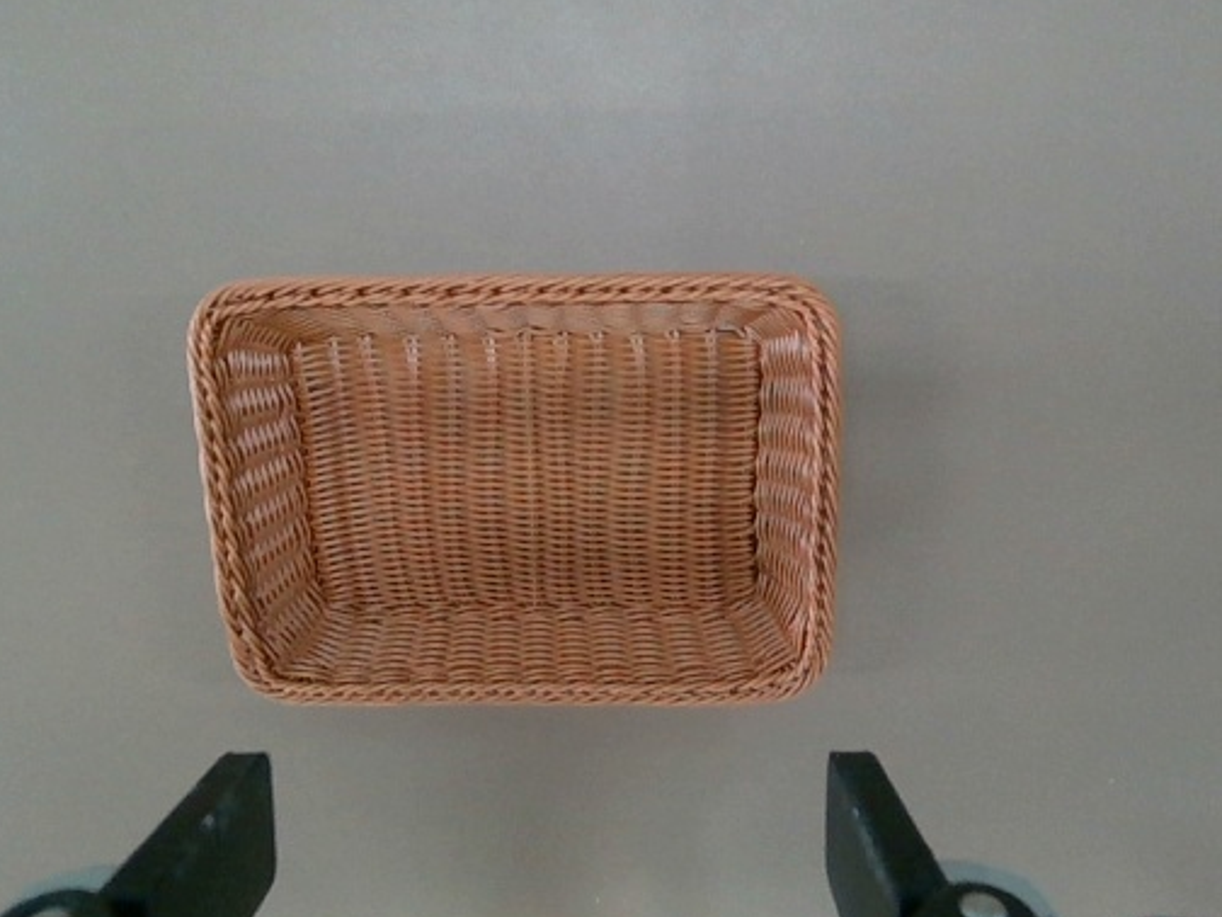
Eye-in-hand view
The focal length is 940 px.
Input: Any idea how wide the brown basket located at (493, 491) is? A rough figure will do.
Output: I'd say 24 centimetres.
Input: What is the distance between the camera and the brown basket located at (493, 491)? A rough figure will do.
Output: I'd say 56 centimetres.
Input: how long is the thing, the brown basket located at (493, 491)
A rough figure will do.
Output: Probably 34 centimetres.
